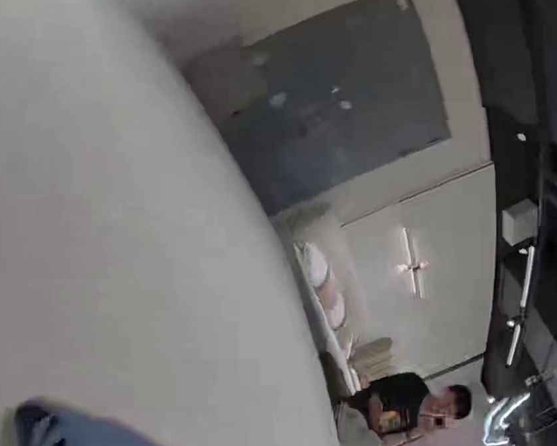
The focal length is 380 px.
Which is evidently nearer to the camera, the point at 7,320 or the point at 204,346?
the point at 7,320

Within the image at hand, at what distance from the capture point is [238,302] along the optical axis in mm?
556

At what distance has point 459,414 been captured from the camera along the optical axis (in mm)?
1766

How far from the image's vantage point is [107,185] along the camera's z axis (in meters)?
0.315

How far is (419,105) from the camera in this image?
10.573 feet

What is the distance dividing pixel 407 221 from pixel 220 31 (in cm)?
251.6

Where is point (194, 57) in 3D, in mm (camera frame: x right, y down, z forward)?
(-389, -897, 1891)

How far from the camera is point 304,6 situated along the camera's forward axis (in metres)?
2.614

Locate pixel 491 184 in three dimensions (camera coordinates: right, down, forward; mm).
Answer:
(2316, -530, 3807)

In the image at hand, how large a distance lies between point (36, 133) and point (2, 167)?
0.065m

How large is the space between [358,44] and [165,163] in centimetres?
281.1

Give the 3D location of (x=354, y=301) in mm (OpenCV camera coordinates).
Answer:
(835, 806, 4030)

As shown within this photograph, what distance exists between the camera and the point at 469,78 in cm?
314.3

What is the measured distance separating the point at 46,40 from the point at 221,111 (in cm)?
172.6

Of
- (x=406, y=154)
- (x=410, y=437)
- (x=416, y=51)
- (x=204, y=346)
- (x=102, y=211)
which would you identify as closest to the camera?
(x=102, y=211)

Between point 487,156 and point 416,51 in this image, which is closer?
point 416,51

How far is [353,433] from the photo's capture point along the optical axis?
1745mm

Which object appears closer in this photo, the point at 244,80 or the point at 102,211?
the point at 102,211

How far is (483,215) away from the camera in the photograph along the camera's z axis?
158.58 inches

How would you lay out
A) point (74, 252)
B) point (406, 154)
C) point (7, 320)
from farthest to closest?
point (406, 154)
point (74, 252)
point (7, 320)

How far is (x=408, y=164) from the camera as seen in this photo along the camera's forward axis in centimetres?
352.6

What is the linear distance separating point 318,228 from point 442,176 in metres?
1.424

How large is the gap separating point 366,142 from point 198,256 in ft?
10.155
